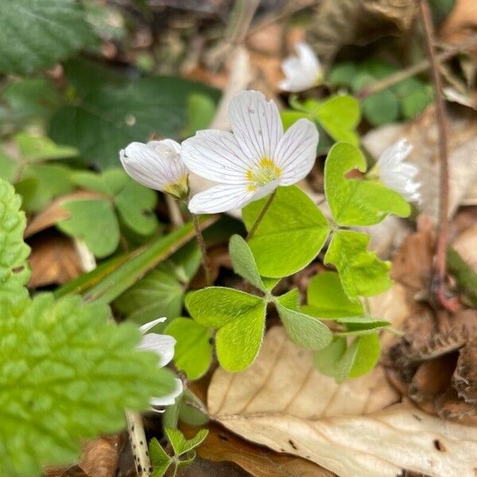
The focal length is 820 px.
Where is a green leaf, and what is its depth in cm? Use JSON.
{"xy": [124, 115], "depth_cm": 20.9}
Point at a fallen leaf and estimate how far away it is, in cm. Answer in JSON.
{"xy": [253, 455], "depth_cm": 14.2}
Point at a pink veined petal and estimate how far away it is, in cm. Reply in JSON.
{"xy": [255, 125], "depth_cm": 13.7}
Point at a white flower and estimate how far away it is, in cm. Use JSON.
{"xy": [249, 155], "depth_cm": 14.0}
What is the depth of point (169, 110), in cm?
21.2
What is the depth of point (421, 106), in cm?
19.7
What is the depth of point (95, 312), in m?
0.118
